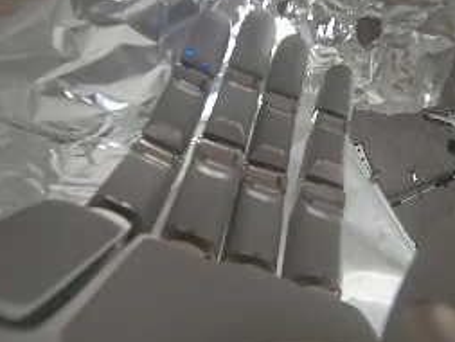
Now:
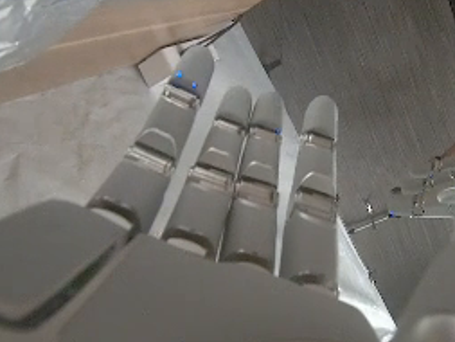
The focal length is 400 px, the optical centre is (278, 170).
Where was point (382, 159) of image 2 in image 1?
[425, 126]
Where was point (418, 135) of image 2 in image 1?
out of view
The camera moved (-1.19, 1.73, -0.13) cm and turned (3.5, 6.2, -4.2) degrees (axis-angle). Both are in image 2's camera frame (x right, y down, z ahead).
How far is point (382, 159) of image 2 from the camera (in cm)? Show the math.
Same point in image 1: (425, 126)
Lens distortion: small
Corrected for the turn = (425, 126) rotated by (-3.5, -6.2, 4.2) degrees = (379, 161)
Parallax in x = 379 - 382 = -3 px, too small to triangulate
Estimated depth ≈ 190.9 cm
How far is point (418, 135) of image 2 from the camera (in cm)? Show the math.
Same point in image 1: out of view, so can't triangulate
Estimated depth ≈ 182.2 cm
